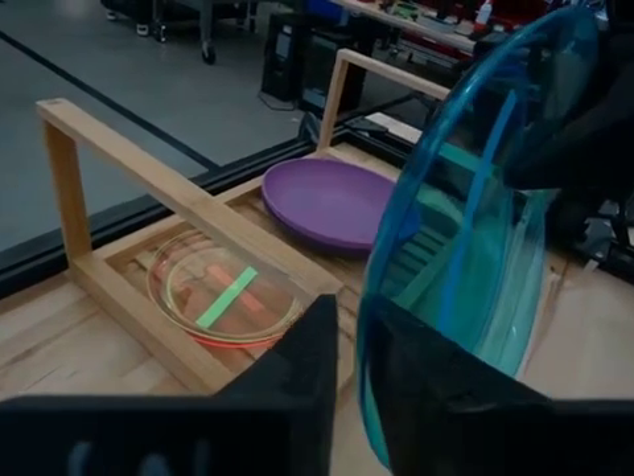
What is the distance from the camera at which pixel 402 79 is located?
1.769 ft

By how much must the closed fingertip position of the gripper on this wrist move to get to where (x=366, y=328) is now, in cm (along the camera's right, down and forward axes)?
(0.1, 0.0, -1.2)

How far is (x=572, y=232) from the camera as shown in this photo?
59.1 centimetres

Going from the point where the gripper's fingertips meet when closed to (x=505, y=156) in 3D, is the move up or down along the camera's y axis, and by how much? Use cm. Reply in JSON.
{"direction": "up", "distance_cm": 5.2}

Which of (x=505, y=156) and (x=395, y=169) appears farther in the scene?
(x=395, y=169)

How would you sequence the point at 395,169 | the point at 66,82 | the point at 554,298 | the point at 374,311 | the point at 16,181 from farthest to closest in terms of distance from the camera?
the point at 66,82 > the point at 16,181 > the point at 395,169 > the point at 554,298 > the point at 374,311

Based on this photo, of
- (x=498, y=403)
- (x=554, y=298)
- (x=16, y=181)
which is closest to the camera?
(x=498, y=403)

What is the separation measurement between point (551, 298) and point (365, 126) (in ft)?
1.430

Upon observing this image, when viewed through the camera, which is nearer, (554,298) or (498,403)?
(498,403)

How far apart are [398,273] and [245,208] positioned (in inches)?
16.50

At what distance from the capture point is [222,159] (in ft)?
7.966

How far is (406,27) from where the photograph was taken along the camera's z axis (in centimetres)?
266.5

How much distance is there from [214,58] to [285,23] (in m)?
0.949

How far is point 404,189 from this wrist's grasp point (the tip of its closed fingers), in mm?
35

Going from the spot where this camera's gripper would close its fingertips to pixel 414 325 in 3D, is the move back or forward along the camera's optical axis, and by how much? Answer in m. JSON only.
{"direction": "back", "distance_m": 0.024}

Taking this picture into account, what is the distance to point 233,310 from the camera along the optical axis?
395mm

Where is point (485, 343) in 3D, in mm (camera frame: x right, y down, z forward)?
(68, 43, 172)

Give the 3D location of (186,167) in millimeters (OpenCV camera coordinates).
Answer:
(-692, -375, 2281)

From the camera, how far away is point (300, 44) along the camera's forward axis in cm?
309.4

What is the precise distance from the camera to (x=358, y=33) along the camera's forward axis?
10.895ft

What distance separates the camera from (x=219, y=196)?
524mm

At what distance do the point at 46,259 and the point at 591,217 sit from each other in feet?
2.184

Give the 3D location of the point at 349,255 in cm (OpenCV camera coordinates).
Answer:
(3.6, 2.0, 48.3)

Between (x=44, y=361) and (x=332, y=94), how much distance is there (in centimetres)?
46.9

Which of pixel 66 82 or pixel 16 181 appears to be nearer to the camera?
pixel 16 181

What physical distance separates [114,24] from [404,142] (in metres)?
4.214

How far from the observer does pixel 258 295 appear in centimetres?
41.6
